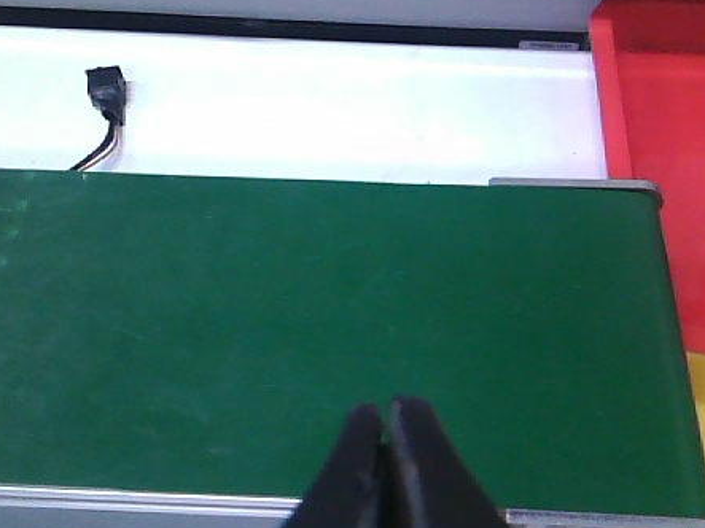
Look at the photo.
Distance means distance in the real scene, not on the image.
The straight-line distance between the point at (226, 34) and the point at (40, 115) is one hundred twenty-nine millimetres.
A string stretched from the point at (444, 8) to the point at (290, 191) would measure two hundred nine millimetres.
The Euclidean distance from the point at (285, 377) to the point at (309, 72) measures two hundred fifty-seven millimetres.
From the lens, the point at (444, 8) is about four hundred ninety-seven millimetres away.
